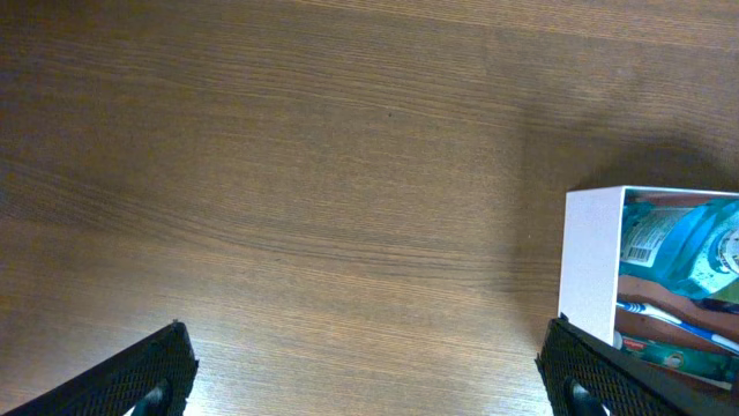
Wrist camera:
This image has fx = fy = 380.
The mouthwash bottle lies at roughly 0.27 m from the camera.
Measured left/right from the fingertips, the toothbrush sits 0.27 m right.
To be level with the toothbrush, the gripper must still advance 0.22 m.
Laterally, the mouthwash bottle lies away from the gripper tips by 0.23 m right.
